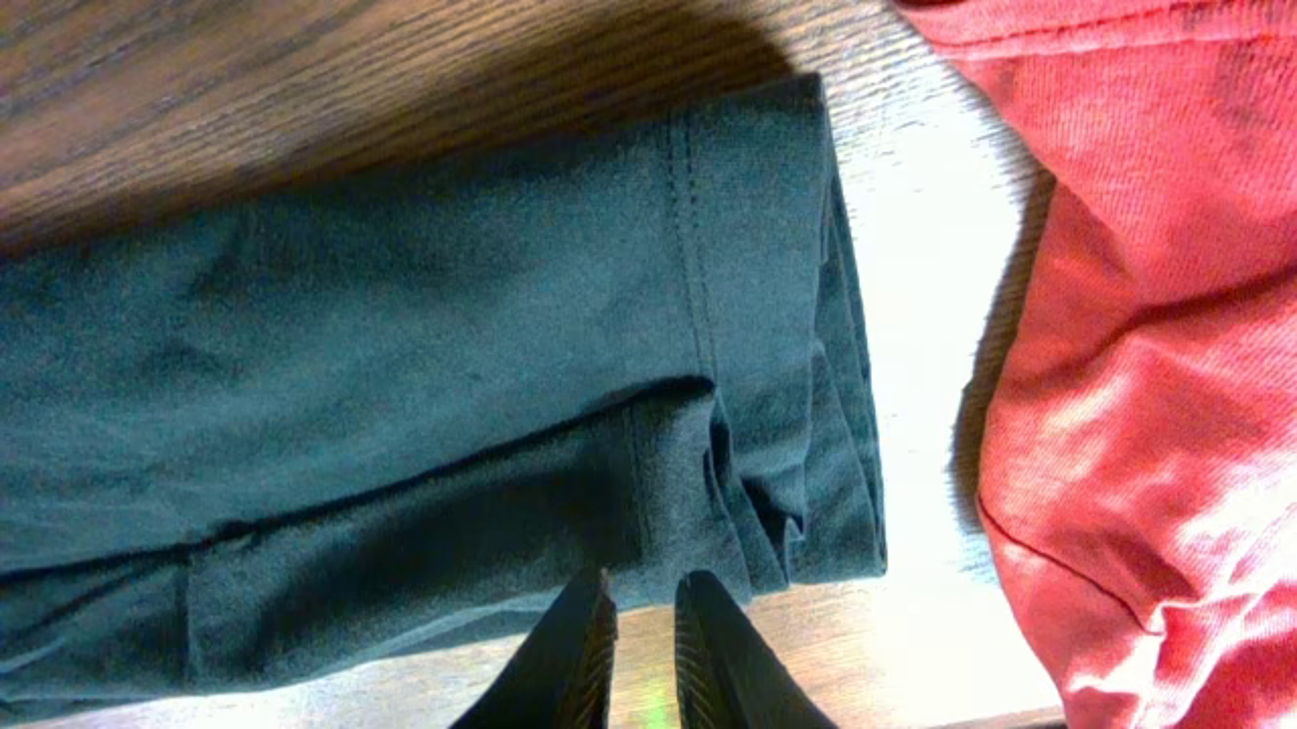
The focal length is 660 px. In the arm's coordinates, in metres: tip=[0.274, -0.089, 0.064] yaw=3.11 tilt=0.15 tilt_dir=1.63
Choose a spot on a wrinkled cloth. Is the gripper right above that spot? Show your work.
Wrinkled cloth: pixel (416, 387)
Going straight down, the gripper lands at: (640, 372)
Gap right in the picture ≈ -0.050 m
Gap up in the picture ≈ -0.004 m
Picture right, in the arm's axes = (cos(yaw), sin(yaw)) = (cos(3.11), sin(3.11)) = (-1.000, 0.032)
Picture up, in the arm's axes = (-sin(yaw), cos(yaw)) = (-0.032, -1.000)
Move = gap right × picture right + gap up × picture up = -0.050 × (-1.000, 0.032) + (-0.004) × (-0.032, -1.000) = (0.050, 0.002) m
Goal = tip + move = (0.274, -0.089) + (0.050, 0.002) = (0.324, -0.087) m
Distance to move = √(0.050² + 0.002²) = 0.050 m
Lined up (within 0.02 m)? 0.050 ≥ 0.02, so no
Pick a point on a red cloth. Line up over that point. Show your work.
Red cloth: pixel (1141, 88)
Going straight down, the gripper lands at: (640, 372)
Gap right in the picture ≈ 0.072 m
Gap up in the picture ≈ 0.062 m
Picture right, in the arm's axes = (cos(yaw), sin(yaw)) = (cos(3.11), sin(3.11)) = (-1.000, 0.032)
Picture up, in the arm's axes = (-sin(yaw), cos(yaw)) = (-0.032, -1.000)
Move = gap right × picture right + gap up × picture up = 0.072 × (-1.000, 0.032) + 0.062 × (-0.032, -1.000) = (-0.074, -0.060) m
Goal = tip + move = (0.274, -0.089) + (-0.074, -0.060) = (0.200, -0.149) m
Distance to move = √((-0.074)² + (-0.060)²) = 0.095 m
Lined up before the move (within 0.02 m)? 0.095 ≥ 0.02, so no
